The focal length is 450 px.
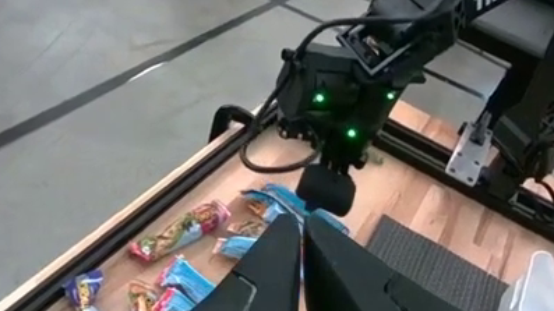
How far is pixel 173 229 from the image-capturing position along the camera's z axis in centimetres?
53.8

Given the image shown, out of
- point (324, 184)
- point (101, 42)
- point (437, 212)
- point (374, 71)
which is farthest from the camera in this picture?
point (101, 42)

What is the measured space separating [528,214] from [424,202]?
0.166 meters

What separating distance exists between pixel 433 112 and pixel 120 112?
1.685m

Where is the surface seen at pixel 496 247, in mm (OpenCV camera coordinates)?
(319, 134, 670)

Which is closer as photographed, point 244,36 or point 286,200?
point 286,200

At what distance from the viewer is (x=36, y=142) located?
175.0 centimetres

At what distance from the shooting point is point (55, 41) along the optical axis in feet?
7.544

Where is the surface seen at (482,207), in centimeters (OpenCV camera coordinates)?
(32.5, 8.2, 73.0)

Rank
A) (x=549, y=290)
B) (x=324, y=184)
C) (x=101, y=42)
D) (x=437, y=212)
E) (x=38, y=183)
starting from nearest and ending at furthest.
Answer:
(x=324, y=184) < (x=549, y=290) < (x=437, y=212) < (x=38, y=183) < (x=101, y=42)

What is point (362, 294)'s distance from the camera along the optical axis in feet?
0.221

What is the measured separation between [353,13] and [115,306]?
3184 mm

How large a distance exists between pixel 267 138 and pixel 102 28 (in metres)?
2.110

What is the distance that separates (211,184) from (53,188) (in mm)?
1201

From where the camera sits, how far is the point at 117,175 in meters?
1.710

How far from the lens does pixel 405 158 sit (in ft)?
2.522

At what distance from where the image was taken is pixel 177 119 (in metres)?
2.028

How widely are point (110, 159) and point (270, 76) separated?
1036mm

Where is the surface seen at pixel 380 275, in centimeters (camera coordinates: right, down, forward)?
(1.7, 1.9, 7.4)

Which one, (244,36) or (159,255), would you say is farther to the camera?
(244,36)

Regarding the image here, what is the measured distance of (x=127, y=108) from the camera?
201.6 centimetres

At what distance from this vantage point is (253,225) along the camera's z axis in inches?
22.89

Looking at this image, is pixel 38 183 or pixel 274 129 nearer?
pixel 274 129
